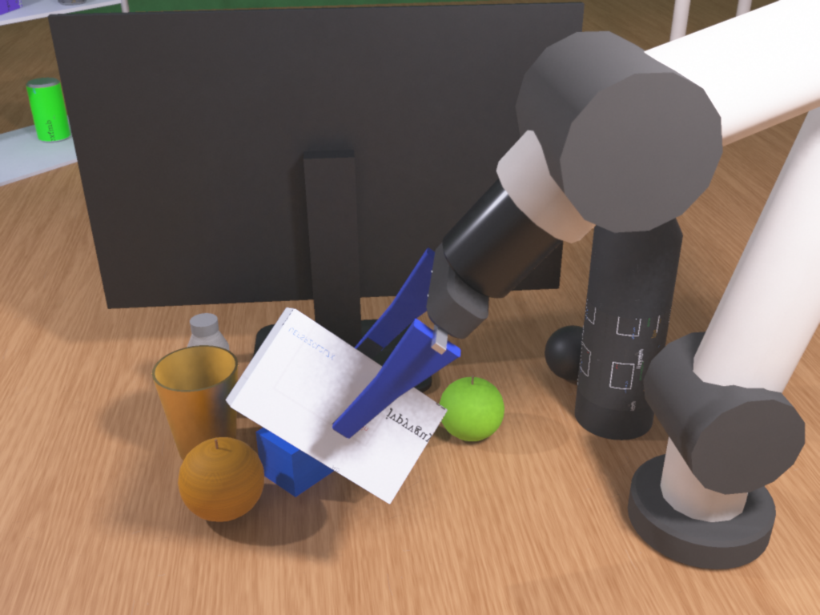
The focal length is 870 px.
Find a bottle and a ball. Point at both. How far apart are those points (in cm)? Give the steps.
Bottle: pixel (625, 327), depth: about 89.1 cm
Ball: pixel (564, 351), depth: about 102.5 cm
Gap in the image plane: about 5.0 cm
Depth gap = 102.5 - 89.1 = 13.4 cm
Straight-line distance = sqrt(gap in the image plane^2 + depth gap^2) = sqrt(5.0^2 + 13.4^2) = 14.3 cm
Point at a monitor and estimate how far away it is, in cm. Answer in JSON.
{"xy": [292, 146], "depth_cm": 95.7}
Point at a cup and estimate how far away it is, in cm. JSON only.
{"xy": [201, 405], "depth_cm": 87.7}
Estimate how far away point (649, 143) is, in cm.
52.0
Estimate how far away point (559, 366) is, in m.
1.032
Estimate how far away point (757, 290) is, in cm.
70.4
